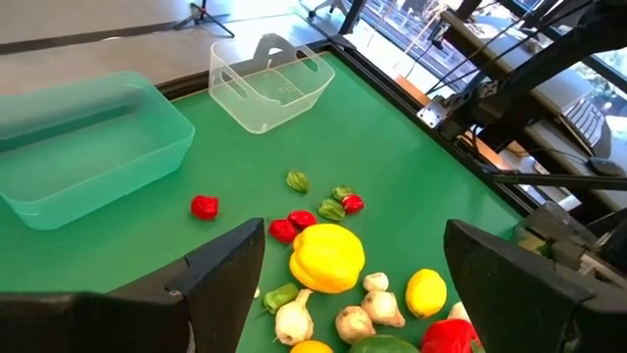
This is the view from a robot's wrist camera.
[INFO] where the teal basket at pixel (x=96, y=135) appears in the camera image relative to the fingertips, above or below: above
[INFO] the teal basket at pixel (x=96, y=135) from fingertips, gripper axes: 28.4 cm left, 2.6 cm down, 28.7 cm forward
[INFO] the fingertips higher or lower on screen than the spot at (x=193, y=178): lower
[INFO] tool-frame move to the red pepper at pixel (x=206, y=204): 14.3 cm left, 10.2 cm down, 24.9 cm forward
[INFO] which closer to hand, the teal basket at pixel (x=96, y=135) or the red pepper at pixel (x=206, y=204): red pepper
